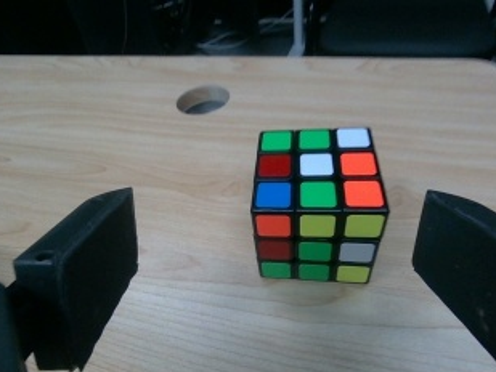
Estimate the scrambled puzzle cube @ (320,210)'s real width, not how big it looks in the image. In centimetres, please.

5.4 cm

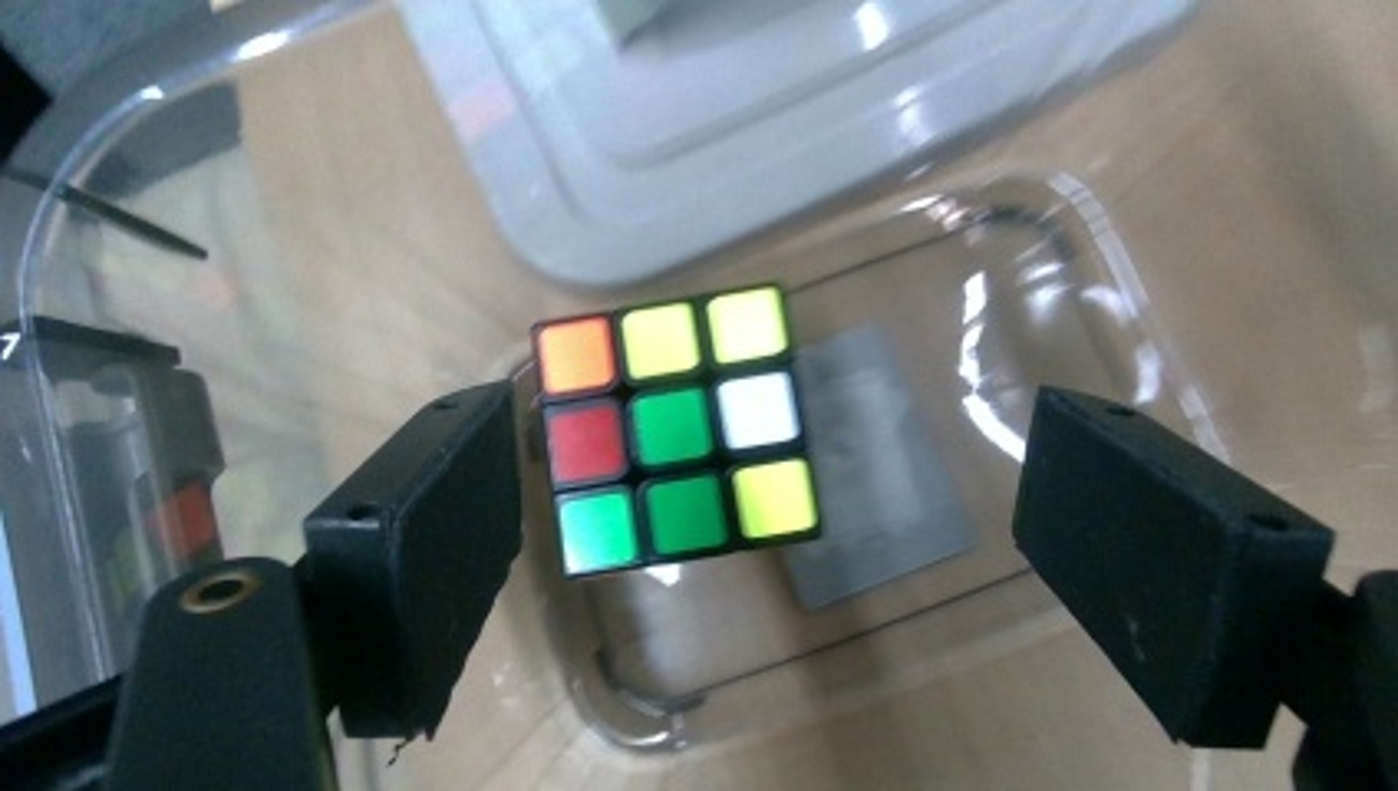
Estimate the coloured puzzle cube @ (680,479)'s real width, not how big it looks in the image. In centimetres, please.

5.6 cm

